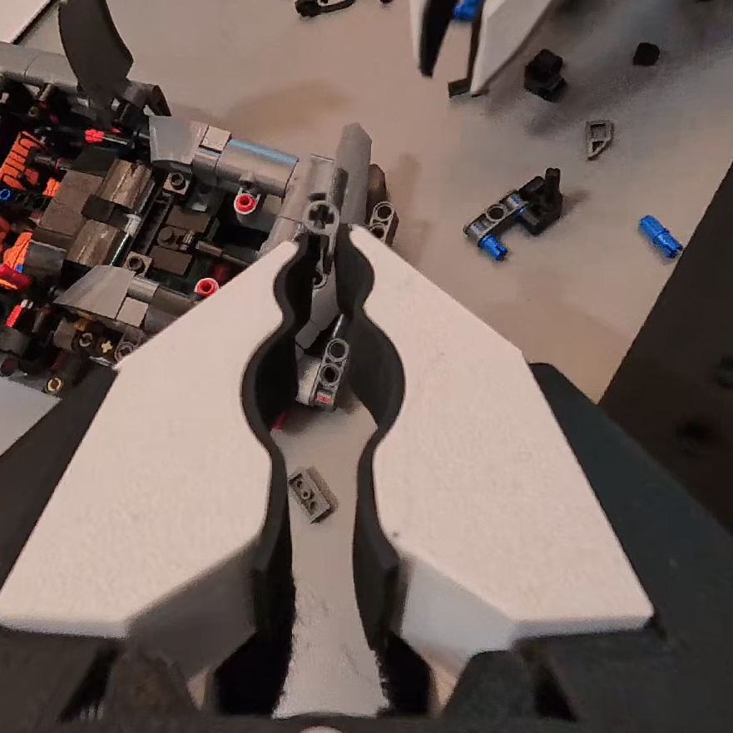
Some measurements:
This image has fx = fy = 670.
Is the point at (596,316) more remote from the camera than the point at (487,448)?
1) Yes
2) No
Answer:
1)
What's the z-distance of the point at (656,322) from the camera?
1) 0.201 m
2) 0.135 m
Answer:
1)
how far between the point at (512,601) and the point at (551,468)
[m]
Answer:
0.019 m
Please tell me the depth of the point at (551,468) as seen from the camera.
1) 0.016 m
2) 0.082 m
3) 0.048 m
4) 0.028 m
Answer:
2)
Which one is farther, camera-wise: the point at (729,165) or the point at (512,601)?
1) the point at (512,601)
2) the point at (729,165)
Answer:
2)
